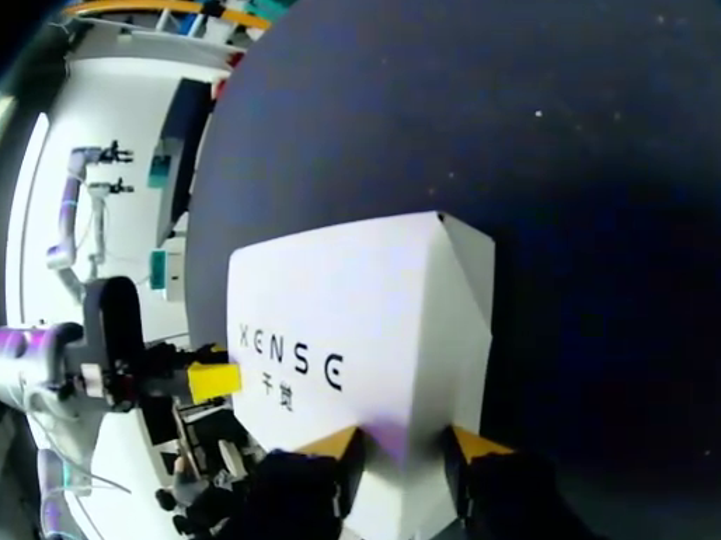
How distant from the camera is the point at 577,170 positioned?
9.0cm

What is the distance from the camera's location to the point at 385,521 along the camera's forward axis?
0.304ft

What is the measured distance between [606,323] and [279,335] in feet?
0.514

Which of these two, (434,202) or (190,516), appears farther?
(190,516)

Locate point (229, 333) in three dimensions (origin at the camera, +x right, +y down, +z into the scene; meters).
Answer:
(-0.110, 0.048, 0.224)

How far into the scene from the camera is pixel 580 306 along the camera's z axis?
0.289ft

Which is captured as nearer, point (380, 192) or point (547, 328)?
point (547, 328)

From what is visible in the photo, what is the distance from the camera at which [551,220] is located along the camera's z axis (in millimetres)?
99

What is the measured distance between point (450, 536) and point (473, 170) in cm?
20.8

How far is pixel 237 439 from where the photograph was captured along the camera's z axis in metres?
2.098

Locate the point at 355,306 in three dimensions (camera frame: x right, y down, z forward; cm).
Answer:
(-0.2, 1.4, 11.2)

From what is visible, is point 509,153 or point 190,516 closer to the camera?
point 509,153

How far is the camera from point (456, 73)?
134 millimetres

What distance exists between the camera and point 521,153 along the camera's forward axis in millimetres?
109

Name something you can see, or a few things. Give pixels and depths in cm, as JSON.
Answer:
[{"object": "box", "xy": [349, 321], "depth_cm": 11.4}]

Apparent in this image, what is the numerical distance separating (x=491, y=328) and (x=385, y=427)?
2.41 inches

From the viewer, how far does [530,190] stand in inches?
4.15

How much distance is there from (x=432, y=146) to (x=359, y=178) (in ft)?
0.179
